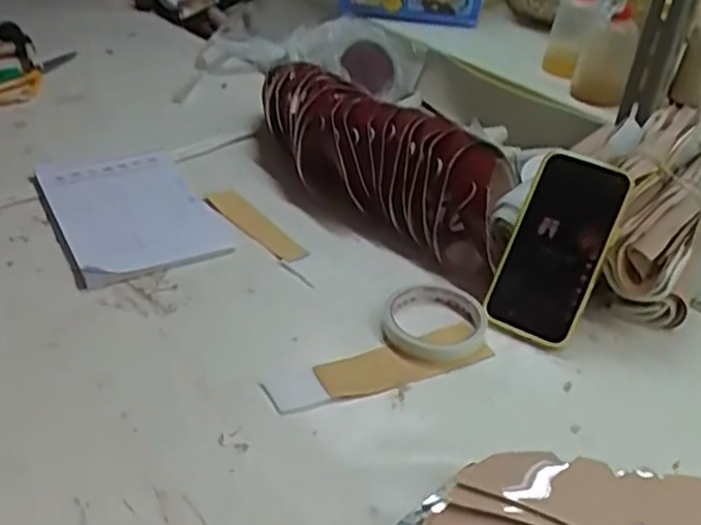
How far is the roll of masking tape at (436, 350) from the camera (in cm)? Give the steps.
Edge pixels: (381, 323), (487, 323)
Actual size parallel to the image plane: about 9.3 cm
Size in the image = 487 - 381 = 106 px
Focal length: about 730 px
Distance = focal length * actual size / size in the image = 730 * 9.3 / 106 = 64.0 cm
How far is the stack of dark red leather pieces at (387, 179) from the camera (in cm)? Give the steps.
Edge pixels: (261, 92), (495, 244)
Actual size parallel to the image plane: about 29.8 cm
Size in the image = sqrt((495 - 261)^2 + (244 - 92)^2) = 279 px
Distance = focal length * actual size / size in the image = 730 * 29.8 / 279 = 78.0 cm
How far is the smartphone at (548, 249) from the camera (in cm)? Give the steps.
Edge pixels: (592, 159), (521, 337)
Actual size parallel to the image plane: about 16.9 cm
Size in the image = sqrt((592 - 521)^2 + (337 - 159)^2) = 192 px
Distance = focal length * actual size / size in the image = 730 * 16.9 / 192 = 64.3 cm
